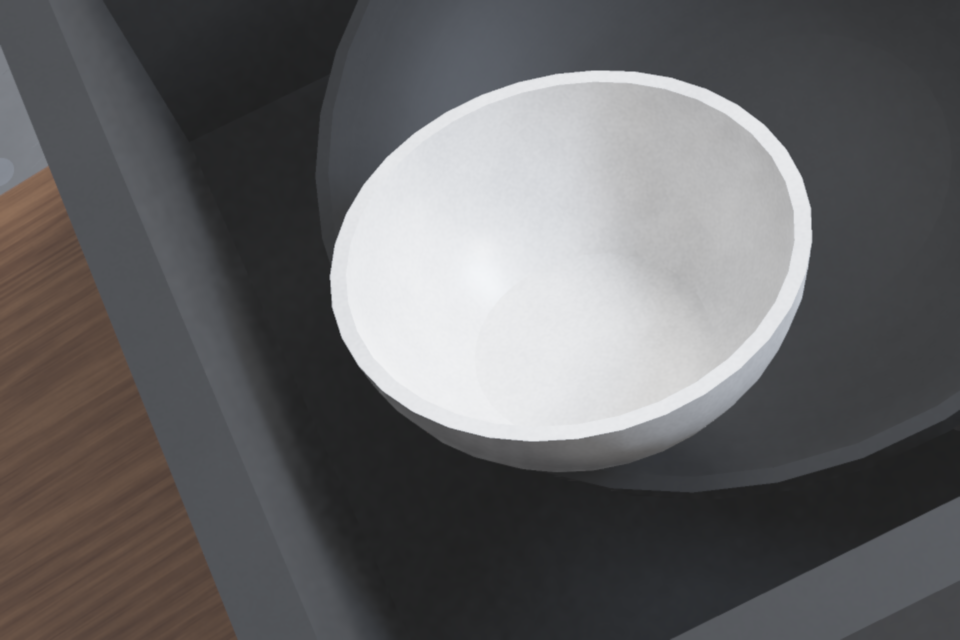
**Question:** Planning a pinch grasp on the bowl seen at (574, 268): how wide is it? [centimetres] Format: JSON
**Answer:** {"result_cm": 8.9}

**Question:** Work out how far the bowl seen at (574, 268) is from the camera's viewpoint. [centimetres] Format: JSON
**Answer:** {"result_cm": 41.8}

